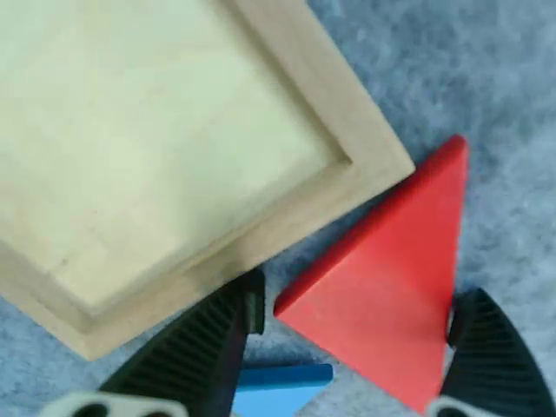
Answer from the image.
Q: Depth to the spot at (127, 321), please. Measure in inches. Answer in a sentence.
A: I'd say 4.7 inches.
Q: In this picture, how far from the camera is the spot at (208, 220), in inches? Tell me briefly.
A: Maybe 4.1 inches.
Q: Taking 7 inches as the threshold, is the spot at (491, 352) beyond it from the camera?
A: nope
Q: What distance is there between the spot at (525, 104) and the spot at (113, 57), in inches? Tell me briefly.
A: Somewhere around 3.6 inches.
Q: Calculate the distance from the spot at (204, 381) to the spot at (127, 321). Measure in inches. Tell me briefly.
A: Approximately 1.9 inches.
